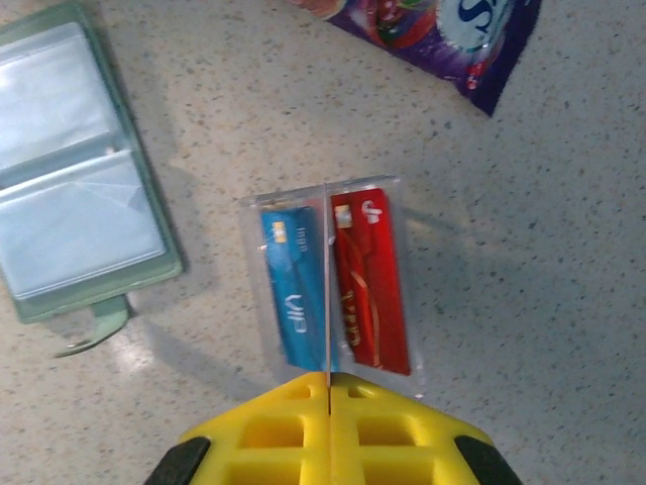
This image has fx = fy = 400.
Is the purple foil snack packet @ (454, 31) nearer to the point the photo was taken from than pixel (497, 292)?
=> Yes
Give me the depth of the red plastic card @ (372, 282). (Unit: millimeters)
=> Estimated at 187 millimeters.
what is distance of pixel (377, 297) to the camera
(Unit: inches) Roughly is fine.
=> It's about 7 inches away.
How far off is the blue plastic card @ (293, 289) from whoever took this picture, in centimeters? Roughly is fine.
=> That's 21 centimeters.
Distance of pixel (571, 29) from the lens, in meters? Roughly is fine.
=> Around 0.22 meters.
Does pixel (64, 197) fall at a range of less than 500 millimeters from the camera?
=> Yes
